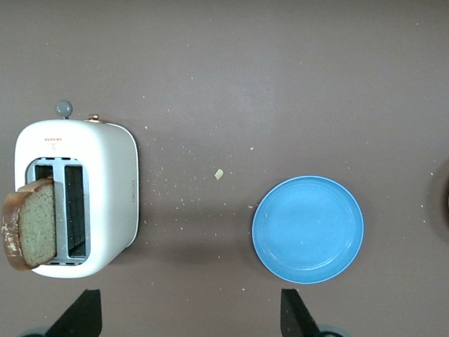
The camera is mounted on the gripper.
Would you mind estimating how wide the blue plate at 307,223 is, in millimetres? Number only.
197
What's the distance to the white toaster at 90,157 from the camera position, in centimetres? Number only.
40.2
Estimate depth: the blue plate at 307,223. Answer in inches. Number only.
22.0
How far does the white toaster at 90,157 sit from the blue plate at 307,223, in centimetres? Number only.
38.6
